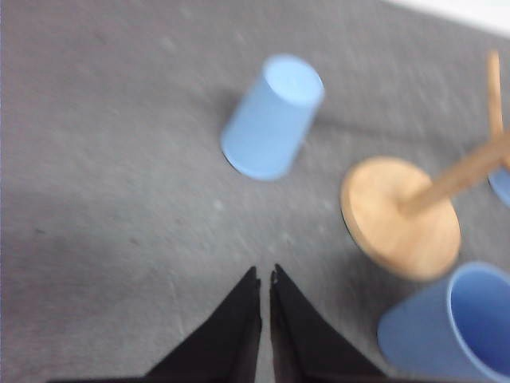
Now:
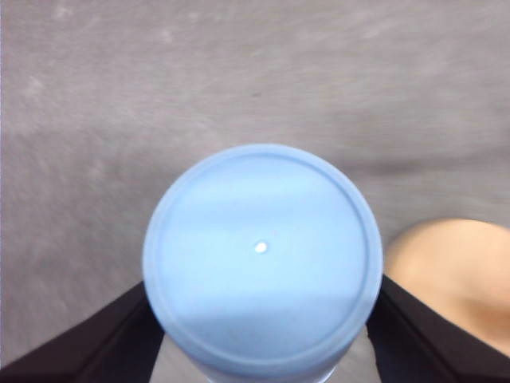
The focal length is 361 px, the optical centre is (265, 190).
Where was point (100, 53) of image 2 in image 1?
[201, 34]
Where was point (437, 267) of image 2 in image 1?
[377, 176]
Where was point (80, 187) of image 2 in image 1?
[186, 94]
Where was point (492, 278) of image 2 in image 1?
[407, 189]
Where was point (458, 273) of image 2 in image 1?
[388, 182]
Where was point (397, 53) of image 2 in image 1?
[369, 75]
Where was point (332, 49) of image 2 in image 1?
[332, 64]
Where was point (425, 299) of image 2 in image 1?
[368, 188]
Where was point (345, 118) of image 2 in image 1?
[335, 99]
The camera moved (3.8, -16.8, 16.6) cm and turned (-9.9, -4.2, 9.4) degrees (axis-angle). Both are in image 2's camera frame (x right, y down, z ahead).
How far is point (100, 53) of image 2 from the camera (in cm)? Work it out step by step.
Match in image 1: (201, 34)
Lens distortion: small
With the camera's turn undone = (201, 34) rotated by (9.9, 4.2, -9.4) degrees = (191, -32)
Shift in x = 191 − 100 = 91 px
Pixels from centre = 191 − 265 = -74 px
Depth = (focal length × move right − pixels from centre × move ahead) ÷ shift = (361 × 3.8 − (-74) × 16.6) ÷ 91 = (1371.8 − (-1228.4)) ÷ 91 = 2600.2 ÷ 91 = 28.6 cm
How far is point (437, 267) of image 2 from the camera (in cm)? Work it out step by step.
Match in image 1: (377, 176)
Lens distortion: small
With the camera's turn undone = (377, 176) rotated by (9.9, 4.2, -9.4) degrees = (401, 90)
Shift in y = 90 − 267 = -177 px
Pixels from centre = 90 − 190 = -100 px
Depth = (focal length × move down − pixels from centre × move ahead) ÷ shift = (361 × (-16.8) − (-100) × 16.6) ÷ (-177) = (-6064.8 − (-1660)) ÷ (-177) = -4404.8 ÷ (-177) = 24.9 cm
